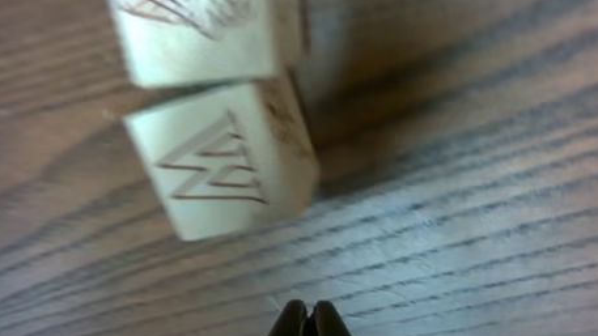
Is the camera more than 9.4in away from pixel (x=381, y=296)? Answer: no
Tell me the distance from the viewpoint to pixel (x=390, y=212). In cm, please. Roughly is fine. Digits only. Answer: 12
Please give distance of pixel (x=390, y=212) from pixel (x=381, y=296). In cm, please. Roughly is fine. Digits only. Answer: 3
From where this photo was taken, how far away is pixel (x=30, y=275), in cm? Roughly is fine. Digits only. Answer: 15
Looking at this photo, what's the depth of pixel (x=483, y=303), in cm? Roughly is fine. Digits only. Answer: 12
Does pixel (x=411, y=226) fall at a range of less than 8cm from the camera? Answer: no
